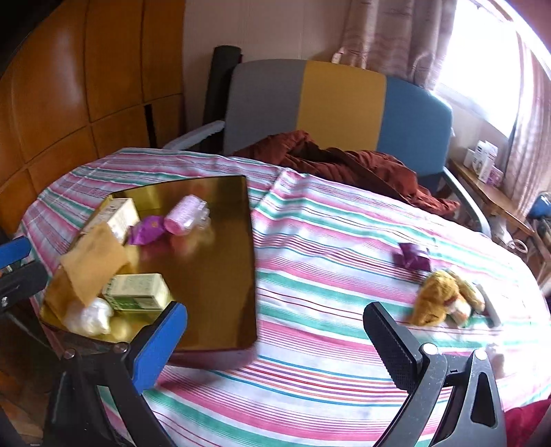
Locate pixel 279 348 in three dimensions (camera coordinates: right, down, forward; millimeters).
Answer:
(5, 108, 192)

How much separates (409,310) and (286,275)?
0.177m

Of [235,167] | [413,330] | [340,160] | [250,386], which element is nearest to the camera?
[250,386]

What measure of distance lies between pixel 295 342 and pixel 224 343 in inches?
2.86

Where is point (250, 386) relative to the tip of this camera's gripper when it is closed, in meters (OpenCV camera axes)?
(-0.022, 0.098, 0.031)

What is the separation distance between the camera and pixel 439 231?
0.366m

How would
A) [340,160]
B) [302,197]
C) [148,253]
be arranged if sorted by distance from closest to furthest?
[148,253] → [302,197] → [340,160]

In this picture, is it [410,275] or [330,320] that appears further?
[410,275]

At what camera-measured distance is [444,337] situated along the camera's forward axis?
7.71 inches

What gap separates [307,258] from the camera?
0.283 meters

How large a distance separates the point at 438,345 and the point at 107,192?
73.9 centimetres

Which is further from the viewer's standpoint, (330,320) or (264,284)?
(264,284)

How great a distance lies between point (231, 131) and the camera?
993 millimetres

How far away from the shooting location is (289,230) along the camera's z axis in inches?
12.70

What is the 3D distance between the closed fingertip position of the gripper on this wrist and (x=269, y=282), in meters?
0.123

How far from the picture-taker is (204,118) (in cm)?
105.8

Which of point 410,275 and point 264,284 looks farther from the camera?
point 410,275

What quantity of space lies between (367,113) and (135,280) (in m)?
1.009

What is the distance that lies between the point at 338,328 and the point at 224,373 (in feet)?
0.422

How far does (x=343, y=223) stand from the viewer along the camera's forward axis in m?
0.352

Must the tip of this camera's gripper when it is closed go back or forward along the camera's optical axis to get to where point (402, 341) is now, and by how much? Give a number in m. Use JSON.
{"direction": "back", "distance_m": 0.061}

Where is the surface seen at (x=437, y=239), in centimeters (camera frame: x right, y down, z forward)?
(34.1, -0.1, 34.7)

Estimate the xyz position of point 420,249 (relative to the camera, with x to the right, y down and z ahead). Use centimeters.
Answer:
(23.1, 1.5, 27.7)

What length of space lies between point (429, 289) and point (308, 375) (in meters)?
0.175

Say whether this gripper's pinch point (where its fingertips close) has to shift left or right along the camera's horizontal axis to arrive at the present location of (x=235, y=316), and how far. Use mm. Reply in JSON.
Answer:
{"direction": "left", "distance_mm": 43}

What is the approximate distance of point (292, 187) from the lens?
1.448 ft

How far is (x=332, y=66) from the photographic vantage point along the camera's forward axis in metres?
0.703
